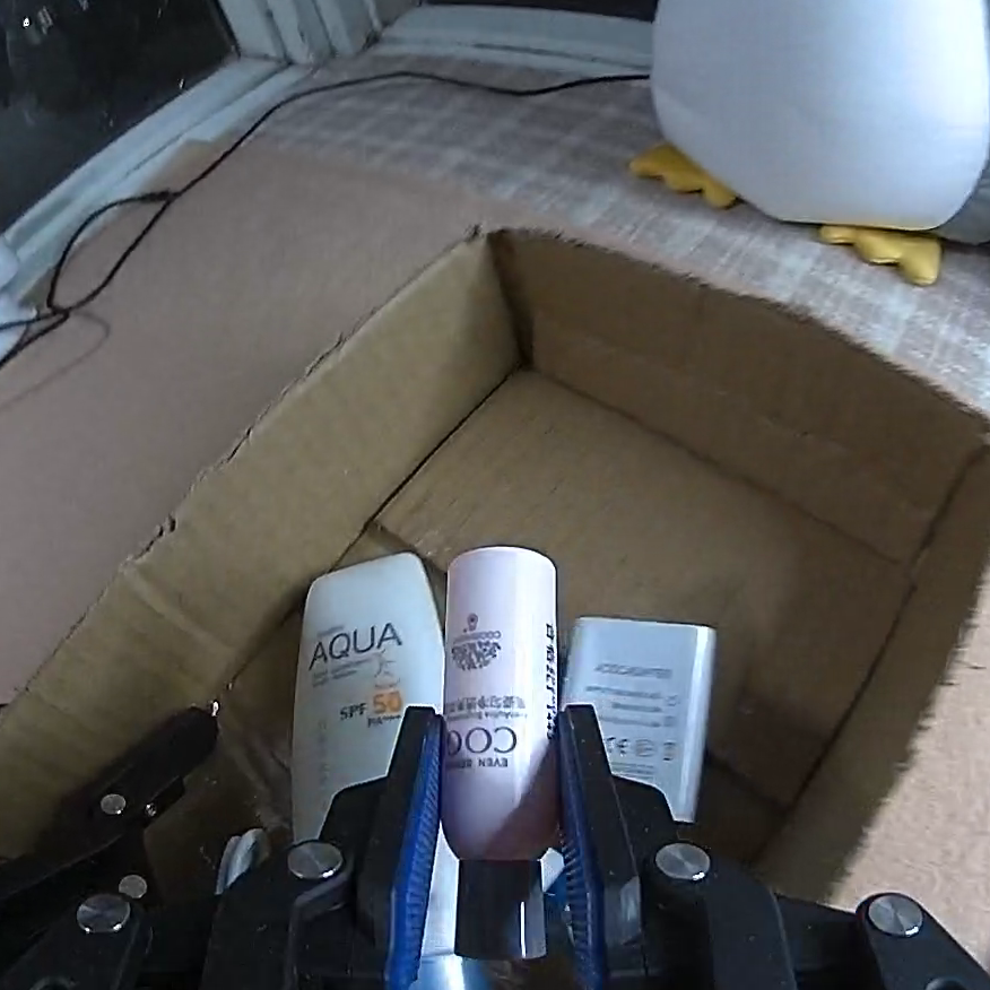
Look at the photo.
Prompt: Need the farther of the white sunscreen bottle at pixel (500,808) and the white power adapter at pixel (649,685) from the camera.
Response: the white power adapter

